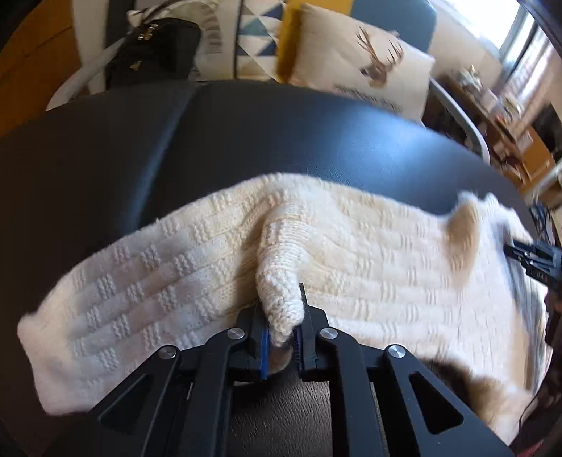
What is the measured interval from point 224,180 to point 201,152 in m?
0.04

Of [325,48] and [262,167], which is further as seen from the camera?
[325,48]

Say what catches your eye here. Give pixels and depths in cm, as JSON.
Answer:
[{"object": "dark round table", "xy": [246, 143], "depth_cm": 20.4}, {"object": "cream knitted sweater", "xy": [355, 238], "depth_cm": 15.2}]

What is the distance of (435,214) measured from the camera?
20.4 cm

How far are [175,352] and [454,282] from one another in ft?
0.68

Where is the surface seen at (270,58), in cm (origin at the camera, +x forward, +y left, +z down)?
(51.7, 2.9, -50.1)

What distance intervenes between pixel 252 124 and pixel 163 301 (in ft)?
0.63

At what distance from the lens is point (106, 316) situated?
0.11 m

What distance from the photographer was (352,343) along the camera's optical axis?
0.07 metres

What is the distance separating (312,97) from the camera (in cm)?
27.0

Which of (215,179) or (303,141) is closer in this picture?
(215,179)

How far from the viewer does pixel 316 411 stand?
4.23 inches

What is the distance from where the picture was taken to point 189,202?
0.17 metres

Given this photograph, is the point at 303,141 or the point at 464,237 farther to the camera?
the point at 303,141

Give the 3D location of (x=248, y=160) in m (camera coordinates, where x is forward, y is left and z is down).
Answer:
(0.194, 0.029, -0.061)

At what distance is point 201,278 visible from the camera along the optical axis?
0.426ft

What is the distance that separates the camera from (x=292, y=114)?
9.48 inches

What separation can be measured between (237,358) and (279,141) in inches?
7.77
